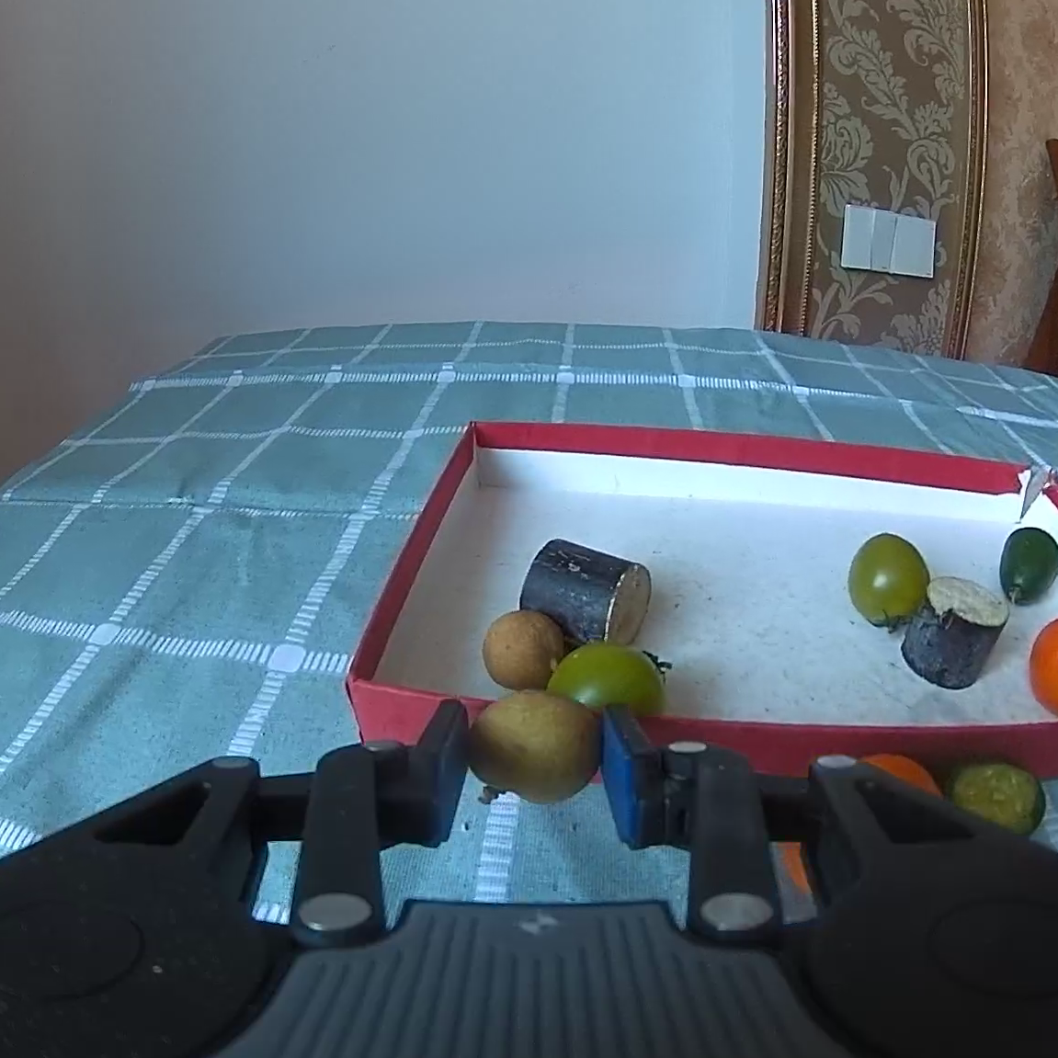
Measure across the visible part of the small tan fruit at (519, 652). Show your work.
Physical size ≈ 2.6 cm
Opposite edges: (501, 684), (542, 614)
Size in the image = √((542 - 501)² + (684 - 614)²) = 81 px
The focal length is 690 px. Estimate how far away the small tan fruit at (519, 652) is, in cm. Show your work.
Depth = focal length · physical size / size in the image = 690 · 2.6 / 81 = 22.1 cm
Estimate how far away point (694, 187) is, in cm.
76.8
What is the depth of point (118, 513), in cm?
33.0
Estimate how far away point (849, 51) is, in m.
0.65
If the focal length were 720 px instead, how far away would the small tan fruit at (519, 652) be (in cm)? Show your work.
Depth = focal length · physical size / size in the image = 720 · 2.6 / 81 = 23.1 cm
